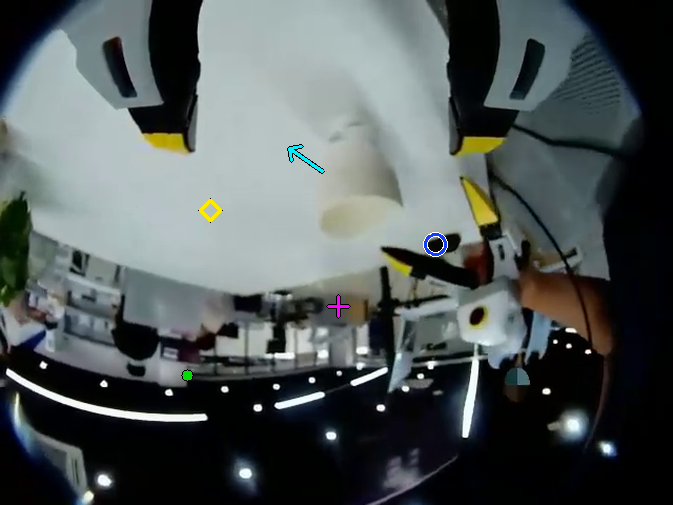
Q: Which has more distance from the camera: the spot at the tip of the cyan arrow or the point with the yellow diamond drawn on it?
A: the point with the yellow diamond drawn on it
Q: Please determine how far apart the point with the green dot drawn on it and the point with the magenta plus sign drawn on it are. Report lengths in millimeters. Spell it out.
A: four thousand three hundred forty-five millimetres
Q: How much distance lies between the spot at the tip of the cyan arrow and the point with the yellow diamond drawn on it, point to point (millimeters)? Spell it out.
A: two hundred eight millimetres
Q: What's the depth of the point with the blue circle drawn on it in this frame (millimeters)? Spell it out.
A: five hundred seven millimetres
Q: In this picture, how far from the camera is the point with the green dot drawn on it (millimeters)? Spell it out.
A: four thousand thirty-six millimetres
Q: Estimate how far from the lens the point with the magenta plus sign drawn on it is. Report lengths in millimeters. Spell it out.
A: five thousand four hundred ninety millimetres
